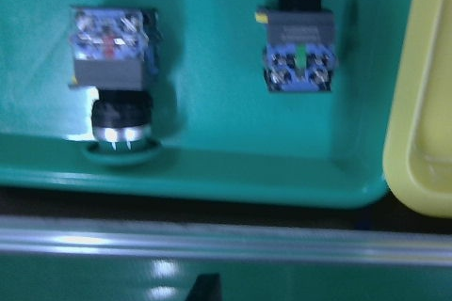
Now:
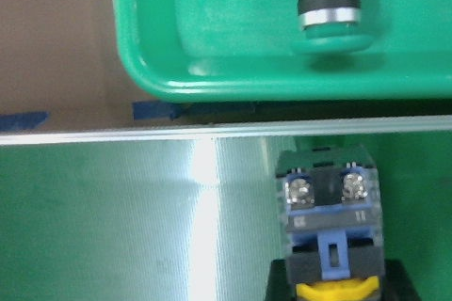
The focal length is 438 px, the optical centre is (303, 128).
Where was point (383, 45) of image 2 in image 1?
[180, 143]
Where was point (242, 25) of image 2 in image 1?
[49, 114]
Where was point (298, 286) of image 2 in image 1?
out of view
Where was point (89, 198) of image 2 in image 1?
out of view
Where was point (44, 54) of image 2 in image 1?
out of view
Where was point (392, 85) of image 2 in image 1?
[175, 191]
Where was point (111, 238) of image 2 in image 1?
out of view
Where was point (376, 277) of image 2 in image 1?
out of view
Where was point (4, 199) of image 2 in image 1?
out of view
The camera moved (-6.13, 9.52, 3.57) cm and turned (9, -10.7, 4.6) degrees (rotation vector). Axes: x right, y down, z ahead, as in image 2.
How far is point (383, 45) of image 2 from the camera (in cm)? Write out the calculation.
Same point in image 1: (180, 143)
Lens distortion: small
With the camera's turn undone = (180, 143) rotated by (-9, 10.7, -4.6) degrees = (268, 218)
Parallax in y = 218 - 45 = 173 px
Pixels from centre = 218 - 128 = 90 px
Depth = (focal length * move down - pixels from centre * move ahead) / parallax = (438 * 9.52 - 90 * 3.57) / 173 = (4169.76 - 321.3) / 173 = 3848.46 / 173 = 22.2 cm
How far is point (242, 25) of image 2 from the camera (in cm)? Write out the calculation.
Same point in image 1: (49, 114)
Lens distortion: small
With the camera's turn undone = (49, 114) rotated by (-9, 10.7, -4.6) degrees = (149, 197)
Parallax in y = 197 - 25 = 172 px
Pixels from centre = 197 - 128 = 69 px
Depth = (focal length * move down - pixels from centre * move ahead) / parallax = (438 * 9.52 - 69 * 3.57) / 172 = (4169.76 - 246.33) / 172 = 3923.43 / 172 = 22.8 cm
